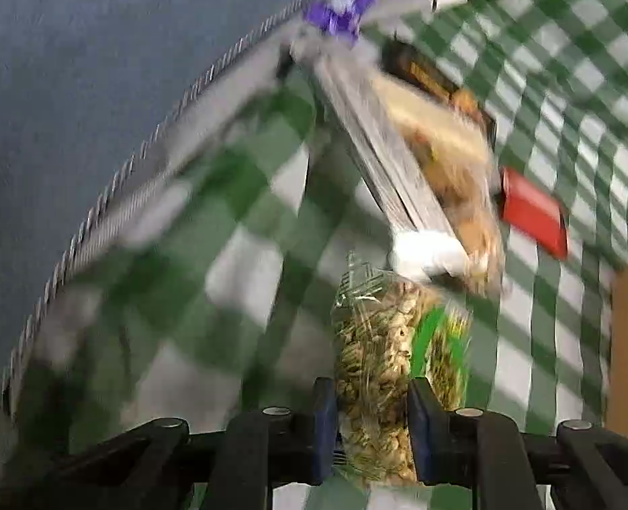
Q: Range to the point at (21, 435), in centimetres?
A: ~13.6 centimetres
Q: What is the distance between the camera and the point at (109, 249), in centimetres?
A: ~17.8 centimetres
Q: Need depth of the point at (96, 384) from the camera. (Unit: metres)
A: ~0.150 metres
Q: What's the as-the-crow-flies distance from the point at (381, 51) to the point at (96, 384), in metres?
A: ~0.310 metres
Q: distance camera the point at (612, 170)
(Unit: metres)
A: ~0.506 metres
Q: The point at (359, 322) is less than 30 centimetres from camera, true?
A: yes
